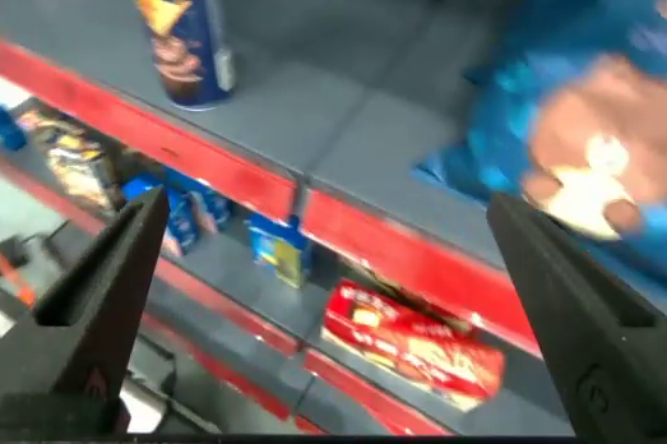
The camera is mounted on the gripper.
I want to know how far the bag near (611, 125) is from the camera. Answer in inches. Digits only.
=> 9.0
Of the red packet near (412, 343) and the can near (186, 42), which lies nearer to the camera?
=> can
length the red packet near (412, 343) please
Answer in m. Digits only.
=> 0.241
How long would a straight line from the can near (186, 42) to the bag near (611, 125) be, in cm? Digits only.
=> 28.5
